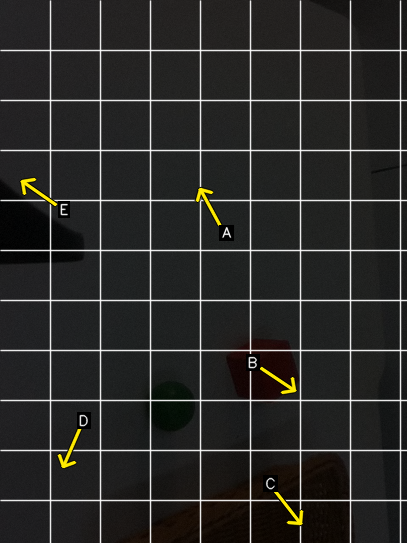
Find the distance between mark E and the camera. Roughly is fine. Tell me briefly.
About 86 mm from the camera.
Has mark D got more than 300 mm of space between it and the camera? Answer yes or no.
yes
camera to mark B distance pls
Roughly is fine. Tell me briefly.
Looks like 615 mm.
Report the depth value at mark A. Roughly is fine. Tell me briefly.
533 mm.
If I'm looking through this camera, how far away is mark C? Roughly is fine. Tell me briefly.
583 mm, roughly.
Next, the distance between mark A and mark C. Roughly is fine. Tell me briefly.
Somewhere around 384 mm.
